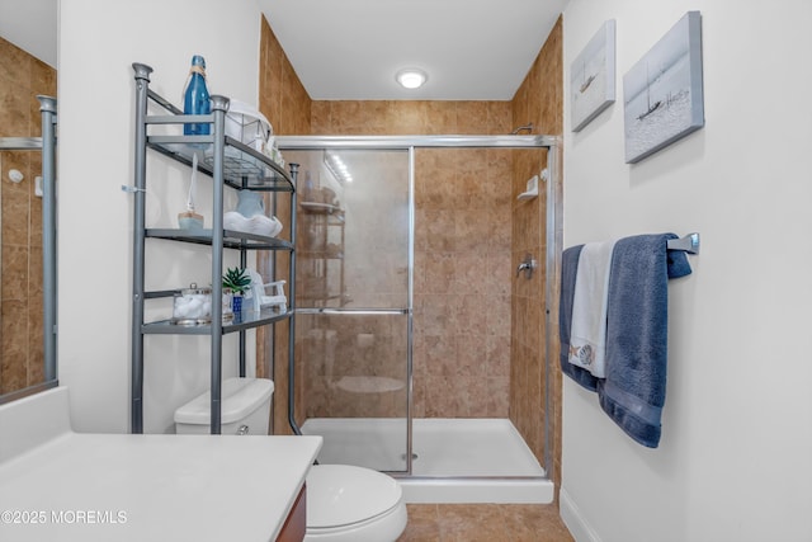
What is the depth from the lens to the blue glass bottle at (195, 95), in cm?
127.6
